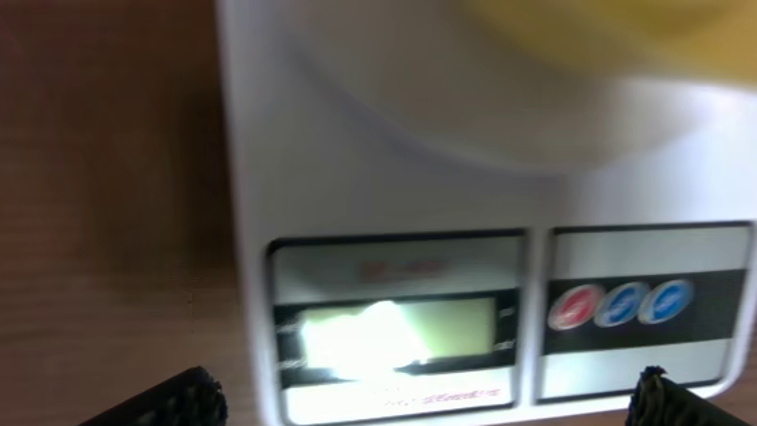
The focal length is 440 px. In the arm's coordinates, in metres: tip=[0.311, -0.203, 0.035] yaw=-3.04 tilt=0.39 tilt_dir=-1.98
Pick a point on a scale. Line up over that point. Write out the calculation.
Scale: pixel (471, 293)
Where the gripper would land: (409, 356)
Offset right in the picture ≈ 0.017 m
Offset up in the picture ≈ 0.018 m
Picture right, in the arm's axes = (cos(yaw), sin(yaw)) = (cos(-3.04), sin(-3.04)) = (-0.995, -0.101)
Picture up, in the arm's axes = (-sin(yaw), cos(yaw)) = (0.101, -0.995)
Move = offset right × picture right + offset up × picture up = 0.017 × (-0.995, -0.101) + 0.018 × (0.101, -0.995) = (-0.015, -0.020) m
Goal = tip + move = (0.311, -0.203) + (-0.015, -0.020) = (0.296, -0.223) m
Distance to move = √((-0.015)² + (-0.020)²) = 0.025 m
Lined up before moving (within 0.02 m)? 0.025 ≥ 0.02, so no
